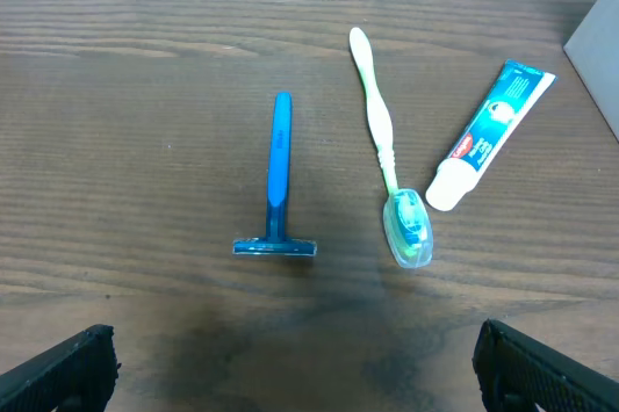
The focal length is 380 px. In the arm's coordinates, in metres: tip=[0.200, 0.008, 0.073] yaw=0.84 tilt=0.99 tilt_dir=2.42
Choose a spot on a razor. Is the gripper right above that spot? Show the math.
Razor: at (273, 244)
Spot straight below the gripper: (285, 382)
Error right in the picture ~ -0.007 m
Error up in the picture ~ 0.065 m
Picture right, in the arm's axes = (cos(yaw), sin(yaw)) = (cos(0.84), sin(0.84)) = (0.667, 0.745)
Picture up, in the arm's axes = (-sin(yaw), cos(yaw)) = (-0.745, 0.667)
Move = error right * picture right + error up * picture up = -0.007 * (0.667, 0.745) + 0.065 * (-0.745, 0.667) = (-0.053, 0.038) m
New position = tip + move = (0.200, 0.008) + (-0.053, 0.038) = (0.147, 0.046) m
Length of the move = sqrt((-0.053)**2 + 0.038**2) = 0.065 m
Lined up (within 0.02 m)? 0.065 >= 0.02, so no
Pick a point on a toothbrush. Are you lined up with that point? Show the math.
Toothbrush: at (407, 224)
Spot straight below the gripper: (285, 382)
Error right in the picture ~ 0.058 m
Error up in the picture ~ 0.068 m
Picture right, in the arm's axes = (cos(yaw), sin(yaw)) = (cos(0.84), sin(0.84)) = (0.667, 0.745)
Picture up, in the arm's axes = (-sin(yaw), cos(yaw)) = (-0.745, 0.667)
Move = error right * picture right + error up * picture up = 0.058 * (0.667, 0.745) + 0.068 * (-0.745, 0.667) = (-0.012, 0.089) m
New position = tip + move = (0.200, 0.008) + (-0.012, 0.089) = (0.188, 0.097) m
Length of the move = sqrt((-0.012)**2 + 0.089**2) = 0.090 m
Lined up (within 0.02 m)? 0.090 >= 0.02, so no
